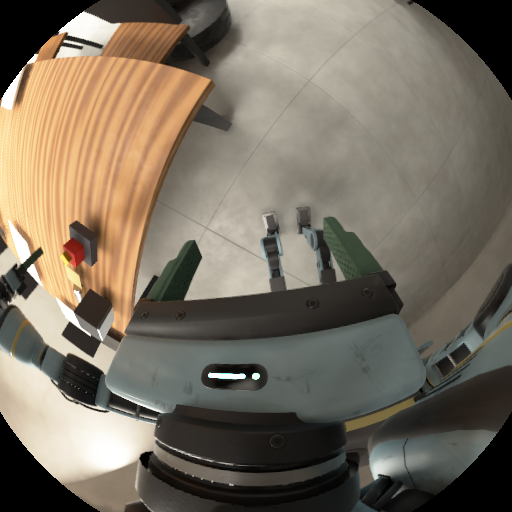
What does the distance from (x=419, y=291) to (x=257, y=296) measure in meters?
2.650

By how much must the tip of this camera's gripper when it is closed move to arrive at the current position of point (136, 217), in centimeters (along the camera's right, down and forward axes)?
(-32.8, -9.0, 25.8)

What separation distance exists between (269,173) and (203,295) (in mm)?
1241

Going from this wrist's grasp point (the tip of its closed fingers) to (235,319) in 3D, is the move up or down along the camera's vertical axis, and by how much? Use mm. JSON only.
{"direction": "down", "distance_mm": 37}

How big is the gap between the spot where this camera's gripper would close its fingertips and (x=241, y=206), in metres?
1.051

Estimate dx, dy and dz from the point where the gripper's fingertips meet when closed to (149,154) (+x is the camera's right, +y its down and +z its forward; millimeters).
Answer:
(-246, -217, 166)

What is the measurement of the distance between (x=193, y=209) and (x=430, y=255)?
2339 millimetres

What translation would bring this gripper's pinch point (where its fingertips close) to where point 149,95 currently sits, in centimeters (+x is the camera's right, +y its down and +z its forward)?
(-23.6, -33.7, 8.1)

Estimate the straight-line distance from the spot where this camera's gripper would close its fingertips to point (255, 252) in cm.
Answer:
120.6

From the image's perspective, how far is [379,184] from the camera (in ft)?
3.252

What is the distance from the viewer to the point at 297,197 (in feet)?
3.614

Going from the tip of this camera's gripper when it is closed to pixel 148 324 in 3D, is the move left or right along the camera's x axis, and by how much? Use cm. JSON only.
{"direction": "left", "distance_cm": 4.8}

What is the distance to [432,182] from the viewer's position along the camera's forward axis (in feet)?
2.927

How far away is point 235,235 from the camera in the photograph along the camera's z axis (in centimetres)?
127.9

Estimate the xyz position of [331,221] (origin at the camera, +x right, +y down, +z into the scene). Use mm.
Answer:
(58, -26, 129)

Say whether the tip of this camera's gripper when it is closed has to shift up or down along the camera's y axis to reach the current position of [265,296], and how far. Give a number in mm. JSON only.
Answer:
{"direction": "down", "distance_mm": 30}

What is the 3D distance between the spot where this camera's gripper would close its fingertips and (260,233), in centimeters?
112.2

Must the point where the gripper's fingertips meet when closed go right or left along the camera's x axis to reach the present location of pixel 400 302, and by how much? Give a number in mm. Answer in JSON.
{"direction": "right", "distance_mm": 61}

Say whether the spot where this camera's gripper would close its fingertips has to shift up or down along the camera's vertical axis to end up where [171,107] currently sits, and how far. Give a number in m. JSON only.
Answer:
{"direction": "up", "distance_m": 0.297}

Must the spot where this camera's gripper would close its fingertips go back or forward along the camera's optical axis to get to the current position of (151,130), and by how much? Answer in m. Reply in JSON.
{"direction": "forward", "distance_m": 0.133}
